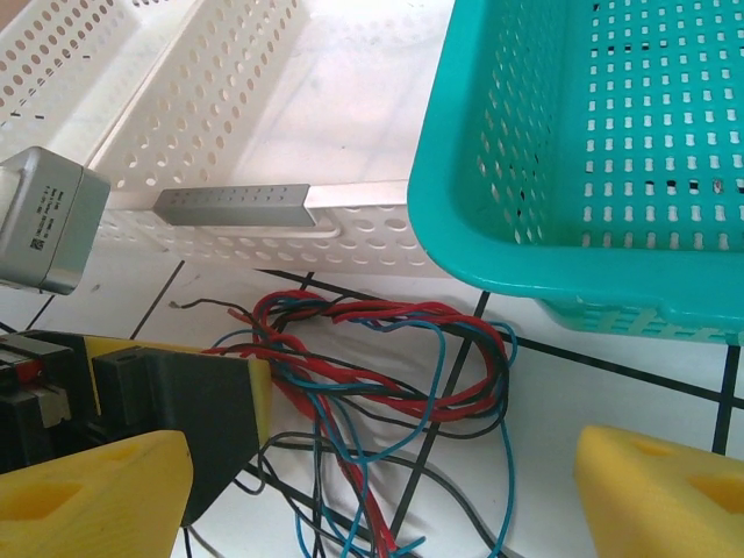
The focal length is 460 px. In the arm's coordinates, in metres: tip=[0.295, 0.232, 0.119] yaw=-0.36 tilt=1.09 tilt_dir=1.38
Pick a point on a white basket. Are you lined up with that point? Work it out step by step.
White basket: pixel (177, 93)
Spot straight below the gripper: (468, 519)
Gap right in the picture ~ -0.140 m
Gap up in the picture ~ 0.240 m
Picture right, in the arm's axes = (cos(yaw), sin(yaw)) = (cos(-0.36), sin(-0.36)) = (0.936, -0.352)
Picture up, in the arm's axes = (-sin(yaw), cos(yaw)) = (0.352, 0.936)
Move = gap right * picture right + gap up * picture up = -0.140 * (0.936, -0.352) + 0.240 * (0.352, 0.936) = (-0.047, 0.274) m
Target = tip + move = (0.295, 0.232) + (-0.047, 0.274) = (0.248, 0.506) m
Length of the move = sqrt((-0.047)**2 + 0.274**2) = 0.278 m
Lined up (within 0.02 m)? 0.278 >= 0.02, so no
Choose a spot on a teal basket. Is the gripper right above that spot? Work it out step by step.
Teal basket: pixel (577, 179)
Spot straight below the gripper: (468, 519)
Gap right in the picture ~ 0.077 m
Gap up in the picture ~ 0.151 m
Picture right, in the arm's axes = (cos(yaw), sin(yaw)) = (cos(-0.36), sin(-0.36)) = (0.936, -0.352)
Picture up, in the arm's axes = (-sin(yaw), cos(yaw)) = (0.352, 0.936)
Move = gap right * picture right + gap up * picture up = 0.077 * (0.936, -0.352) + 0.151 * (0.352, 0.936) = (0.125, 0.114) m
Target = tip + move = (0.295, 0.232) + (0.125, 0.114) = (0.420, 0.346) m
Length of the move = sqrt(0.125**2 + 0.114**2) = 0.169 m
Lined up (within 0.02 m)? 0.169 >= 0.02, so no
